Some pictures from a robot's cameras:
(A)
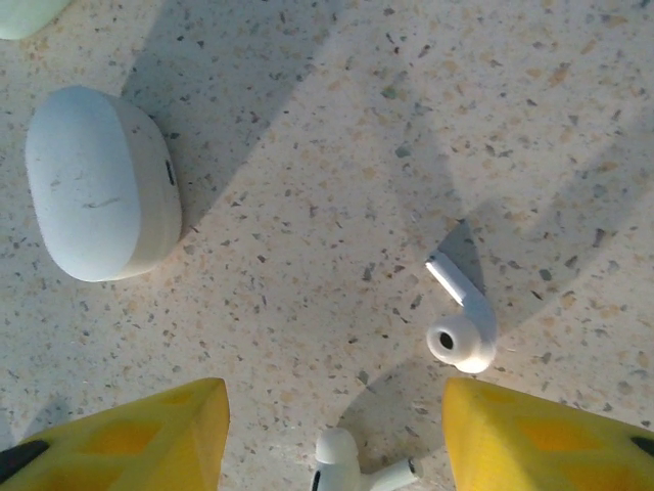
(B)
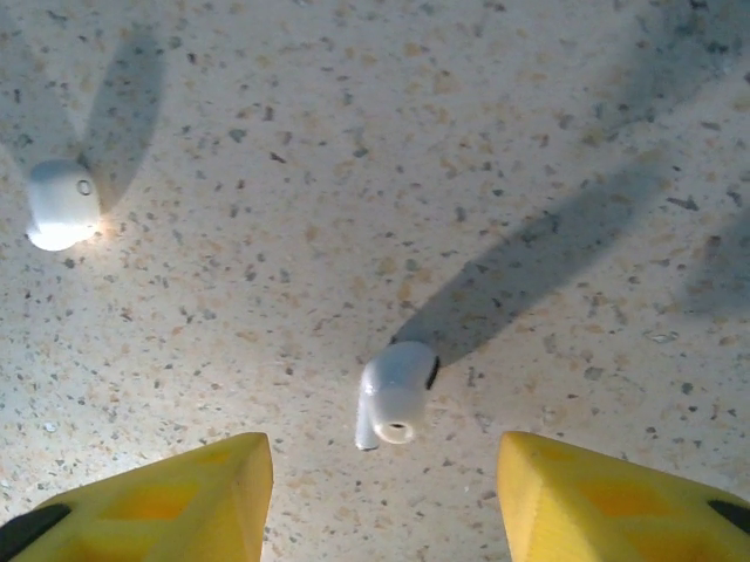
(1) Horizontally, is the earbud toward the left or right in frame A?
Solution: right
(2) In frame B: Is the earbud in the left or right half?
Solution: left
